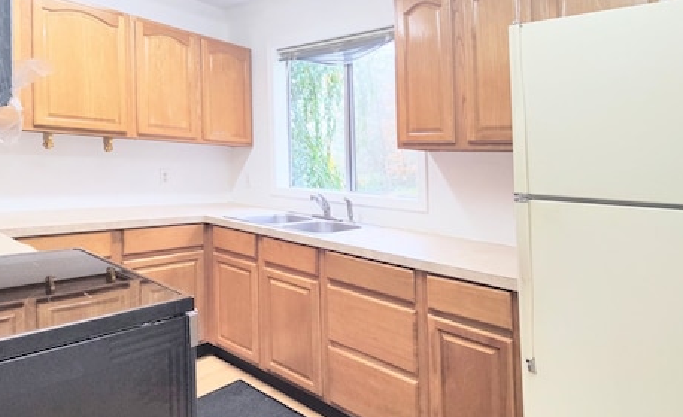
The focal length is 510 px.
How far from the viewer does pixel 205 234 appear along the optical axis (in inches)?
120

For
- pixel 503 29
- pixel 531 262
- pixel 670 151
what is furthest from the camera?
pixel 503 29

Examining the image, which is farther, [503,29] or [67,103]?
[67,103]

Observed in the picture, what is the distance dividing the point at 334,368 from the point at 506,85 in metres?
1.40

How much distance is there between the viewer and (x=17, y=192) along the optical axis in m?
2.86

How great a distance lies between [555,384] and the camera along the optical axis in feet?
4.59

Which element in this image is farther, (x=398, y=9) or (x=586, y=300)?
(x=398, y=9)

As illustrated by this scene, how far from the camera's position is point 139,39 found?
9.81ft

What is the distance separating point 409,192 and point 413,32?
912 mm

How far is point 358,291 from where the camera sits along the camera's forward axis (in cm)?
219

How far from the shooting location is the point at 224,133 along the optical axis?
349cm

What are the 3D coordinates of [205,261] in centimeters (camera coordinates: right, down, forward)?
(-83, 32, 304)

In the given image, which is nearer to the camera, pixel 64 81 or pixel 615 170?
pixel 615 170

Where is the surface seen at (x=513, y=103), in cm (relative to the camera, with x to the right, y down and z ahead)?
(48, -29, 146)

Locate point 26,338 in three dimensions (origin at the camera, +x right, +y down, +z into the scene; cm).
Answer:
(-48, 20, 75)

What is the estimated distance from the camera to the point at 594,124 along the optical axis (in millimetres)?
1308

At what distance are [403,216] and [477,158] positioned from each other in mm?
543

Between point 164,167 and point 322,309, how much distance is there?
5.97 ft

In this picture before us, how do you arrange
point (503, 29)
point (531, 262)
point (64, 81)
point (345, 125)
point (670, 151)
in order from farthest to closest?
point (345, 125) > point (64, 81) > point (503, 29) > point (531, 262) > point (670, 151)

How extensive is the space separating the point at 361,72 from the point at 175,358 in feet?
8.18

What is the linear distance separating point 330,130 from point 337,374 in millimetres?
1647

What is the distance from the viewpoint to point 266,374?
277 centimetres

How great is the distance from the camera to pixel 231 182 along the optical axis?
392 cm
